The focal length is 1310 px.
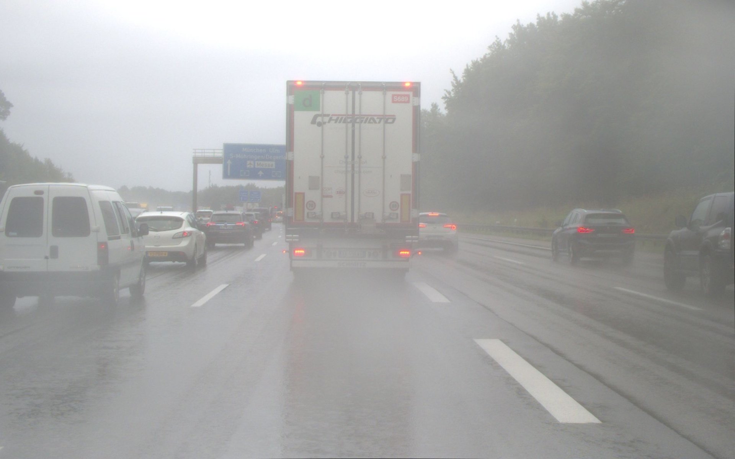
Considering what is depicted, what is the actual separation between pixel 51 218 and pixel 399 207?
814 cm

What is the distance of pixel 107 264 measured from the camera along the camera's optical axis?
18.7m

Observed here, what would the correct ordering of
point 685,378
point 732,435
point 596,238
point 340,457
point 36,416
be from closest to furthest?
point 732,435, point 685,378, point 36,416, point 340,457, point 596,238

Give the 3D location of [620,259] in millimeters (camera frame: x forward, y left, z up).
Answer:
(36255, -7062, -942)

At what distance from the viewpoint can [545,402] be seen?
10.4 meters

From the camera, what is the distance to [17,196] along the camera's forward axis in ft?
61.6

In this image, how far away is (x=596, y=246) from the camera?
36028 mm

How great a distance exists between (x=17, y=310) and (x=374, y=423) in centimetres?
850

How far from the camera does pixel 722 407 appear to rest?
10.3 metres

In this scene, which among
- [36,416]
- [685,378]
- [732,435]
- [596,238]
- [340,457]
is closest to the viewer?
[732,435]

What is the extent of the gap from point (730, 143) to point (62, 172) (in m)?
54.1

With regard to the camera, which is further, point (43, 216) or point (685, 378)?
point (43, 216)

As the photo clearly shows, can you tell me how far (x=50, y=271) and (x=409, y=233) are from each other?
8406 mm

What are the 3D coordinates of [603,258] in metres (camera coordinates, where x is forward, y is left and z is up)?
(35.91, -6.52, -0.93)

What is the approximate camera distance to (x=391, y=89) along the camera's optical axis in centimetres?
2521

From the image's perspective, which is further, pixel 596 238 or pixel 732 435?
pixel 596 238

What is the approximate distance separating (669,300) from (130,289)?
9.22 m

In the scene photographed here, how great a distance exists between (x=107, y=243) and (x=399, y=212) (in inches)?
307

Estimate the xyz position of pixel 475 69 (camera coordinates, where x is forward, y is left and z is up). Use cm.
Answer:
(2502, -210, 294)

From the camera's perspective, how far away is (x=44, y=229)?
18723 millimetres

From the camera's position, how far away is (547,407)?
33.0ft

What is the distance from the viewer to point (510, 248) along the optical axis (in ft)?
82.1

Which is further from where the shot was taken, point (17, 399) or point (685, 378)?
point (17, 399)
